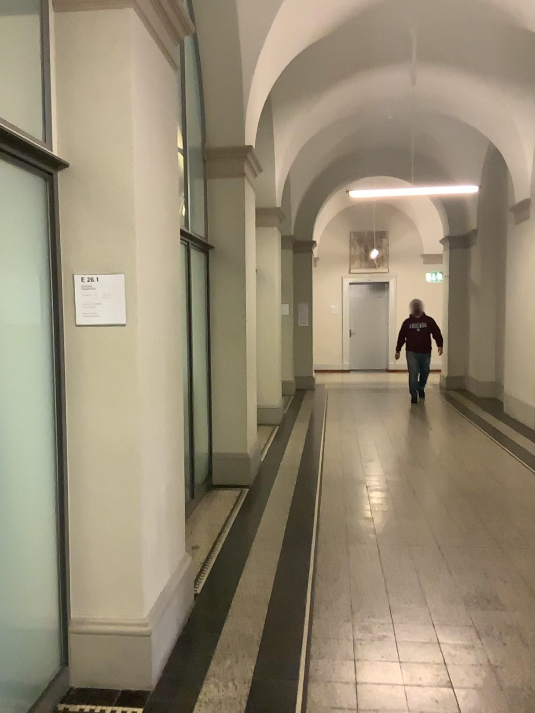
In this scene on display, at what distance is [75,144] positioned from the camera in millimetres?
2853

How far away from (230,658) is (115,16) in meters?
2.79

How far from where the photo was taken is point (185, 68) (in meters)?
3.51

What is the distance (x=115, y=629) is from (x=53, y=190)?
1.85 meters

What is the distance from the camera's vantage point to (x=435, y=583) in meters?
4.06

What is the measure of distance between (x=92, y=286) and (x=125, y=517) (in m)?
0.97

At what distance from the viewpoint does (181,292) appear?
3582 mm

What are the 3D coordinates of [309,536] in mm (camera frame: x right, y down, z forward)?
(295, 1251, 4860)

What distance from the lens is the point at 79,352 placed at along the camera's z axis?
9.54 ft

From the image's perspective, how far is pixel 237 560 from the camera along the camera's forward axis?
4425 millimetres

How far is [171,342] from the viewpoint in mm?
3446

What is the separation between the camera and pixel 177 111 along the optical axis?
353cm

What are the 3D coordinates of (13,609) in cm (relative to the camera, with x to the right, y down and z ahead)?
(-91, 91, 250)

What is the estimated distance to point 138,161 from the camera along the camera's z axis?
287 cm

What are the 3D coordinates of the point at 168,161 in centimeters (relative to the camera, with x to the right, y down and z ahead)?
(-48, -95, 342)

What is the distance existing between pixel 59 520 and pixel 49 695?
0.68 m

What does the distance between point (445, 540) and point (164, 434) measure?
7.85ft

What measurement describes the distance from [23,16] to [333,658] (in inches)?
115
